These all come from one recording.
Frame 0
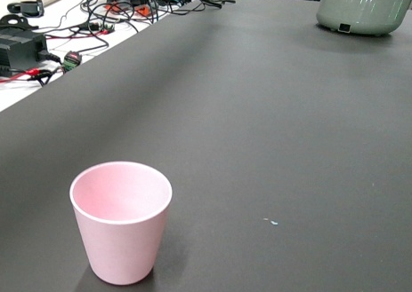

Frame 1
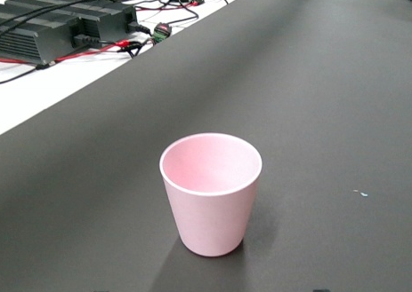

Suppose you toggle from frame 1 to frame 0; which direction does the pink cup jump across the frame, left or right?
left
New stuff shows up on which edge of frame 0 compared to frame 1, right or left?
right
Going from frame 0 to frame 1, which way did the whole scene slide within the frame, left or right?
right
